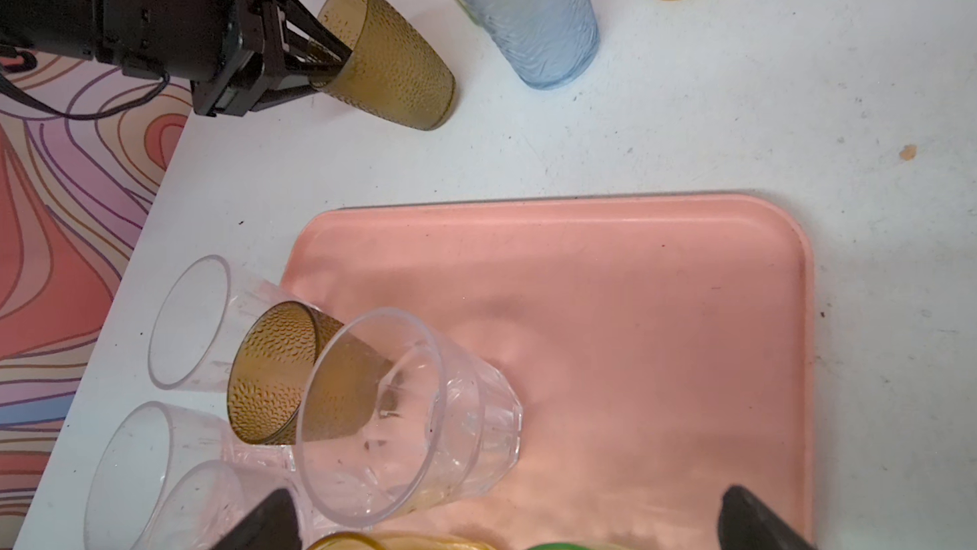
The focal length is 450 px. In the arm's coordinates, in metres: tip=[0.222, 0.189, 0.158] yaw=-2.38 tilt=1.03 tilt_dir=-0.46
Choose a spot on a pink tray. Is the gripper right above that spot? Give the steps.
Pink tray: at (635, 306)
Where the gripper would land: (649, 503)
Offset right in the image ≈ 0.006 m, ignoring height (the point only appears left of the landing spot because of the viewpoint)
Offset up in the image ≈ 0.088 m
Image right, in the arm's axes = (cos(yaw), sin(yaw)) = (cos(-2.38), sin(-2.38)) = (-0.724, -0.690)
Image up, in the arm's axes = (-sin(yaw), cos(yaw)) = (0.690, -0.724)
Move = offset right · image right + offset up · image up = 0.006 · (-0.724, -0.690) + 0.088 · (0.690, -0.724) = (0.056, -0.068) m
New position = tip + move = (0.222, 0.189) + (0.056, -0.068) = (0.278, 0.121) m
Length of the move = √(0.056² + (-0.068)²) = 0.088 m
Lined up (within 0.02 m)? 0.088 ≥ 0.02, so no
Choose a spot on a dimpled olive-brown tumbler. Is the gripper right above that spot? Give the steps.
Dimpled olive-brown tumbler: at (395, 81)
Where the gripper would land: (649, 503)
Offset right in the image ≈ -0.135 m
Offset up in the image ≈ 0.264 m
Image right, in the arm's axes = (cos(yaw), sin(yaw)) = (cos(-2.38), sin(-2.38)) = (-0.724, -0.690)
Image up, in the arm's axes = (-sin(yaw), cos(yaw)) = (0.690, -0.724)
Move = offset right · image right + offset up · image up = -0.135 · (-0.724, -0.690) + 0.264 · (0.690, -0.724) = (0.280, -0.098) m
New position = tip + move = (0.222, 0.189) + (0.280, -0.098) = (0.502, 0.091) m
Length of the move = √(0.280² + (-0.098)²) = 0.297 m
Lined up (within 0.02 m)? 0.297 ≥ 0.02, so no
